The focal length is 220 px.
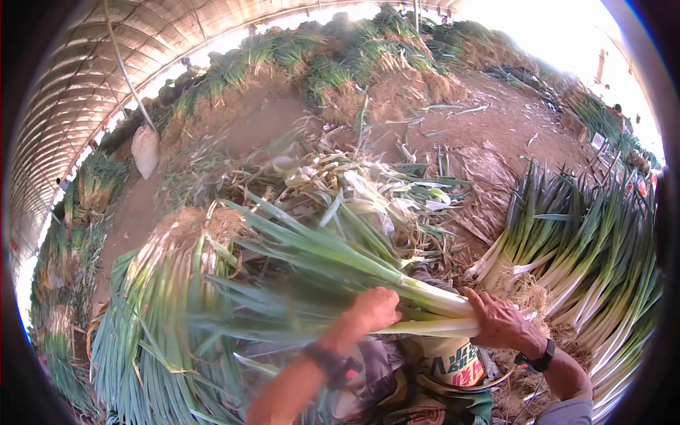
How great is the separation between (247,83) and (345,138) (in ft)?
4.01

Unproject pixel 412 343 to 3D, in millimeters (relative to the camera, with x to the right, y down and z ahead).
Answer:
(182, 306, 464)

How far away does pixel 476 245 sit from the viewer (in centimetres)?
86.9

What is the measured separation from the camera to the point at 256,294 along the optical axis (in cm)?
47.8

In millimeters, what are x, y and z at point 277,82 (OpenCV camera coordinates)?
(-588, -1316, 1701)

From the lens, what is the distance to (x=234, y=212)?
71.9 cm

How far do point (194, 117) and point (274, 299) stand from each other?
2.22 m

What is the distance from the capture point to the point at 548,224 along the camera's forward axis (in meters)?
0.57

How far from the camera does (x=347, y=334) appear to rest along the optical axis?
0.972ft

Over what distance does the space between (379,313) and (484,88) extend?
2.44 metres

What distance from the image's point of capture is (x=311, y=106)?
165.5 centimetres

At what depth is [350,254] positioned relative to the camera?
0.43m

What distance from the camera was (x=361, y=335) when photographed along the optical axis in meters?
0.31

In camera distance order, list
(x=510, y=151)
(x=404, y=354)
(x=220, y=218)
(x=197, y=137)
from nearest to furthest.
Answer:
(x=404, y=354)
(x=220, y=218)
(x=510, y=151)
(x=197, y=137)

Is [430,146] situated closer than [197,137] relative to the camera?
Yes

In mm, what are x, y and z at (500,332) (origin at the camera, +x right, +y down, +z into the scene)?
(293, 202, 278)

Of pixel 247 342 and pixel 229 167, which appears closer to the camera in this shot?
pixel 247 342

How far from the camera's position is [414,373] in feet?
1.37

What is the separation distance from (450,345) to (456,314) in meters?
0.09

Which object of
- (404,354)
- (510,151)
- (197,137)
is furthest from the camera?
(197,137)

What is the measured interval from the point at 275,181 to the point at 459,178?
1036 mm

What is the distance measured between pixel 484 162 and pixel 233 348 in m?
1.52
